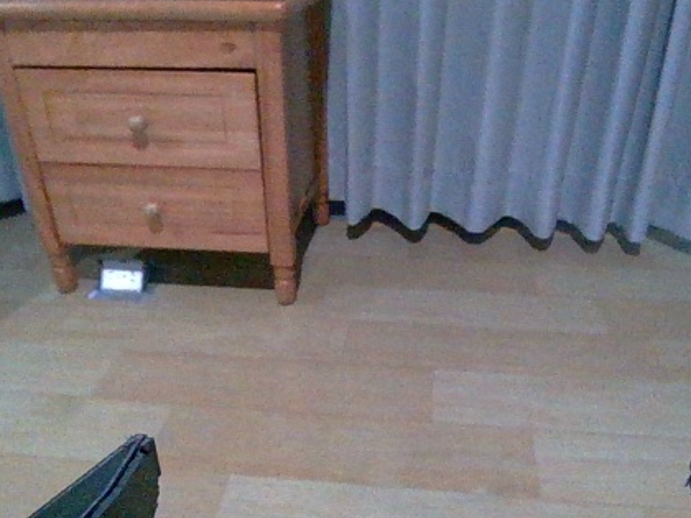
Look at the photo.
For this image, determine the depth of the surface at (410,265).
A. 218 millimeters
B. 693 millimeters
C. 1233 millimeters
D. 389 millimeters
C.
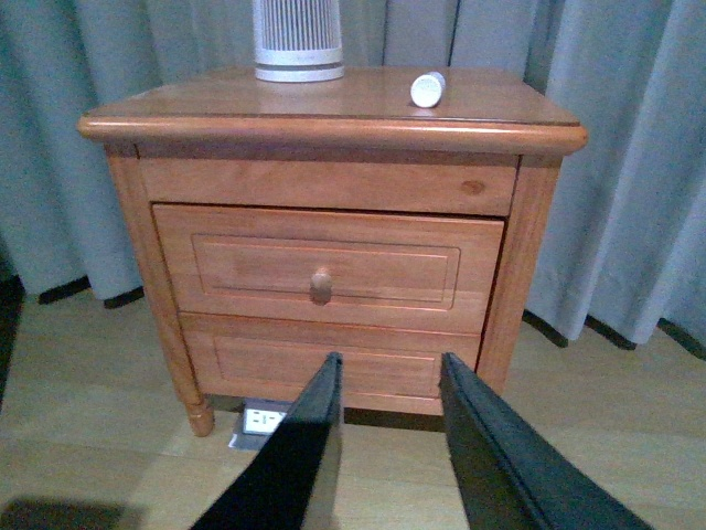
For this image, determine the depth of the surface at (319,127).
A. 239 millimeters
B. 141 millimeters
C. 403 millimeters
C.
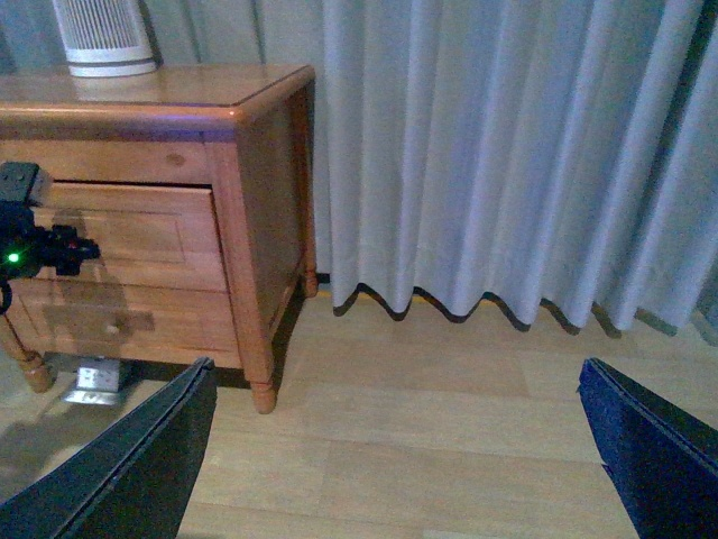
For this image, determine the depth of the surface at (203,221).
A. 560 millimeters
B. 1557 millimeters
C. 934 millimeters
A.
